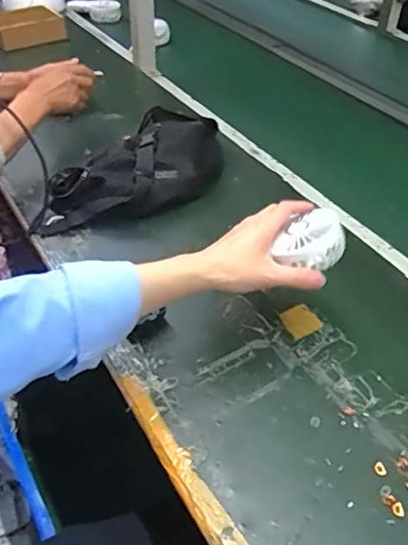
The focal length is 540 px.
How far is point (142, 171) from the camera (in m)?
0.812
